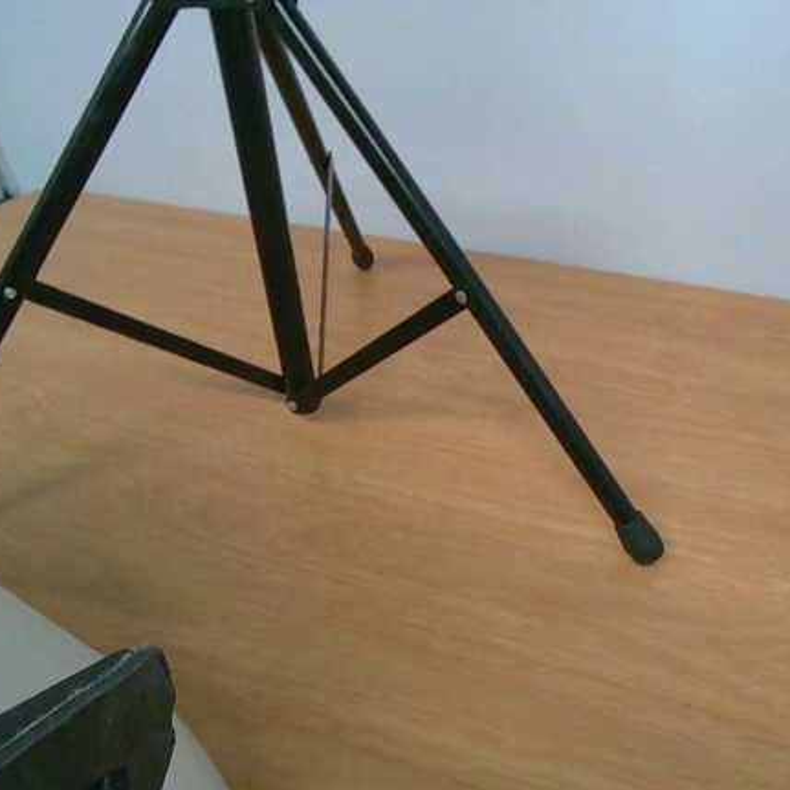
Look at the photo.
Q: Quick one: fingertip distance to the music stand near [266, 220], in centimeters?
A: 32.3cm.
